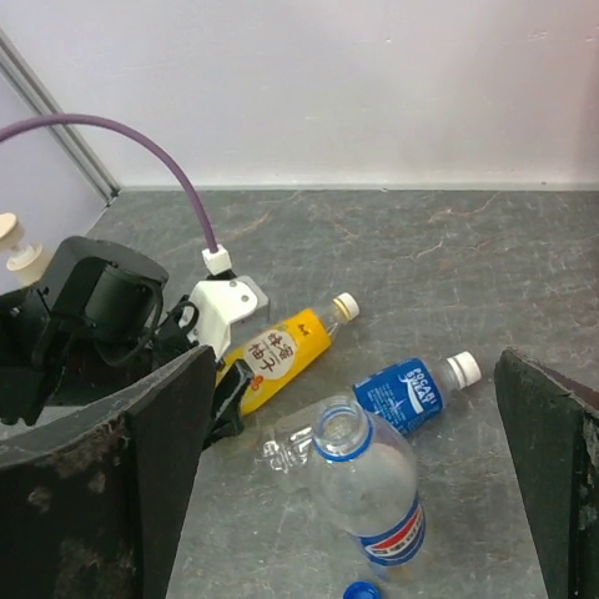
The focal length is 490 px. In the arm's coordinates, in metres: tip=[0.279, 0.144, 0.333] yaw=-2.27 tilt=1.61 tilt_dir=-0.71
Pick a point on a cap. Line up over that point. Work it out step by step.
Cap: pixel (464, 365)
Where the gripper would land: (460, 585)
Gap right in the image ≈ 0.034 m
Gap up in the image ≈ 0.170 m
Image right, in the arm's axes = (cos(yaw), sin(yaw)) = (cos(-2.27), sin(-2.27)) = (-0.644, -0.765)
Image up, in the arm's axes = (-sin(yaw), cos(yaw)) = (0.765, -0.644)
Move = gap right × image right + gap up × image up = 0.034 × (-0.644, -0.765) + 0.170 × (0.765, -0.644) = (0.108, -0.135) m
Target = tip + move = (0.279, 0.144) + (0.108, -0.135) = (0.387, 0.009) m
Length of the move = √(0.108² + (-0.135)²) = 0.173 m
Already lined up (within 0.02 m)? 0.173 ≥ 0.02, so no
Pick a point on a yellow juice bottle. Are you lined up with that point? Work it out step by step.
Yellow juice bottle: pixel (281, 352)
Where the gripper would land: (460, 585)
Gap right in the image ≈ -0.145 m
Gap up in the image ≈ 0.208 m
Image right, in the arm's axes = (cos(yaw), sin(yaw)) = (cos(-2.27), sin(-2.27)) = (-0.644, -0.765)
Image up, in the arm's axes = (-sin(yaw), cos(yaw)) = (0.765, -0.644)
Move = gap right × image right + gap up × image up = -0.145 × (-0.644, -0.765) + 0.208 × (0.765, -0.644) = (0.252, -0.023) m
Target = tip + move = (0.279, 0.144) + (0.252, -0.023) = (0.531, 0.121) m
Length of the move = √(0.252² + (-0.023)²) = 0.253 m
Lined up (within 0.02 m)? 0.253 ≥ 0.02, so no
